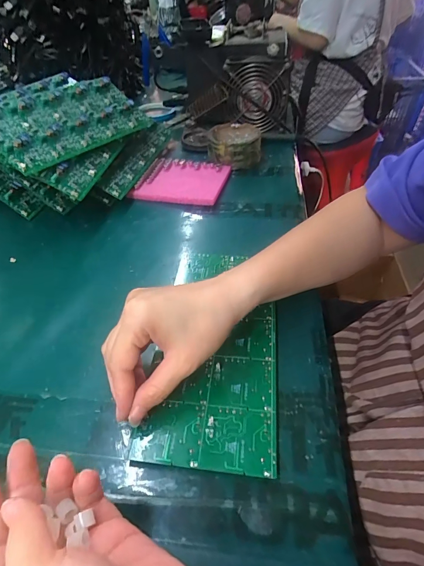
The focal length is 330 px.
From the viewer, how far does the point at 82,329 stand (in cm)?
32.9

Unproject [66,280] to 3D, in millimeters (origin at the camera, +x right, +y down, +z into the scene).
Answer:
(-169, -2, 384)

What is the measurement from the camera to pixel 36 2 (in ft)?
1.96

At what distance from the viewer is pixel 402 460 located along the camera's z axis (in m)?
0.28

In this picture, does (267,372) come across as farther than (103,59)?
No

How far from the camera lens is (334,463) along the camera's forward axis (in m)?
0.24

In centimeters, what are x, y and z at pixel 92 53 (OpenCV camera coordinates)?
(-24.6, -47.2, 68.0)

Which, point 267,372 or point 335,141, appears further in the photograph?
point 335,141

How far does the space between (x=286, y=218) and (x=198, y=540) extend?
0.37m

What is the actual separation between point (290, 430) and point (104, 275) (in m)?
0.26

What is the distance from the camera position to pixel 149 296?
24.3 cm

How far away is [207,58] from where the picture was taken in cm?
59.3

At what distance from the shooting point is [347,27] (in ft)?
3.09

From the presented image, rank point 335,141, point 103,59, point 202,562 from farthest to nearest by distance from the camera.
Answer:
1. point 335,141
2. point 103,59
3. point 202,562

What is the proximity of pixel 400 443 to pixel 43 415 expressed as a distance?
0.30 meters

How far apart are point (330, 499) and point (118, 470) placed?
0.493 ft

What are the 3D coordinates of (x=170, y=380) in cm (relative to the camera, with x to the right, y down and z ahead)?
(-3.0, 7.0, 23.9)

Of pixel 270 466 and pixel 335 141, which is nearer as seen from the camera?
pixel 270 466

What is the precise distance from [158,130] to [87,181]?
21.9cm

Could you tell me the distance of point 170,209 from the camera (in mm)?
486

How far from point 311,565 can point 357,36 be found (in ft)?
3.98

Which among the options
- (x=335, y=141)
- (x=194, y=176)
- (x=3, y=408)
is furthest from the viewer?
(x=335, y=141)

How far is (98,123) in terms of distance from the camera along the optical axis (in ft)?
1.57
